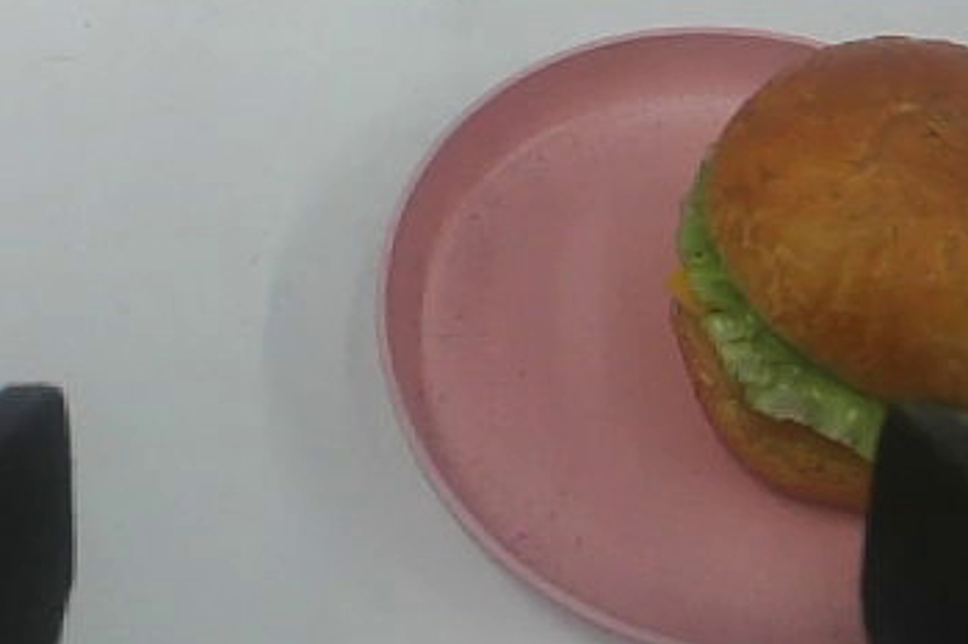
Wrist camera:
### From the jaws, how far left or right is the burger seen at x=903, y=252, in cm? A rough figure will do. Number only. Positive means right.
10

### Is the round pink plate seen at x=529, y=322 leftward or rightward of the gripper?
right

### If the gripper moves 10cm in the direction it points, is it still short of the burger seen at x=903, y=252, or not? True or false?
True.

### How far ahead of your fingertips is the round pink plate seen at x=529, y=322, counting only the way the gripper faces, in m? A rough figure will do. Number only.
0.26

